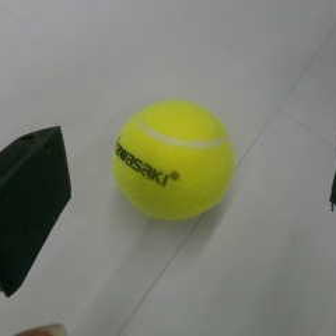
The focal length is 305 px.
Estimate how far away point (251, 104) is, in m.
0.24
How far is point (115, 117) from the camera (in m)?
0.22
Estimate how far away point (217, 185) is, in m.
0.15
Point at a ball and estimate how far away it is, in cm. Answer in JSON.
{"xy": [174, 160], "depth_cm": 14.2}
